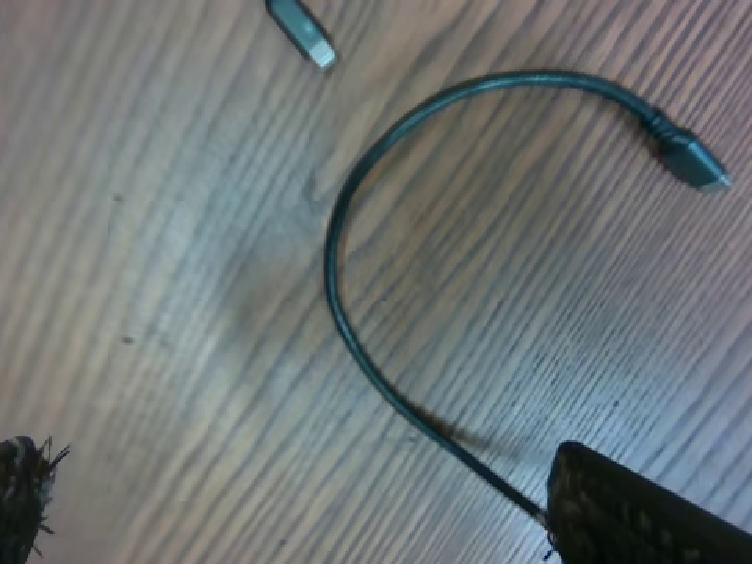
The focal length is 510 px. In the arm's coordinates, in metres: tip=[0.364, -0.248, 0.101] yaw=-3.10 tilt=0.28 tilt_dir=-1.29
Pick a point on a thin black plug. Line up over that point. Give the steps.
Thin black plug: pixel (303, 30)
Going straight down, the gripper lands at: (324, 329)
Error right in the image ≈ -0.009 m
Error up in the image ≈ 0.107 m
Image right, in the arm's axes = (cos(yaw), sin(yaw)) = (cos(-3.10), sin(-3.10)) = (-0.999, -0.042)
Image up, in the arm's axes = (-sin(yaw), cos(yaw)) = (0.042, -0.999)
Move = error right · image right + error up · image up = -0.009 · (-0.999, -0.042) + 0.107 · (0.042, -0.999) = (0.013, -0.107) m
New position = tip + move = (0.364, -0.248) + (0.013, -0.107) = (0.377, -0.355) m
Length of the move = √(0.013² + (-0.107)²) = 0.108 m
Lined up to begin with (within 0.02 m)? 0.108 ≥ 0.02, so no
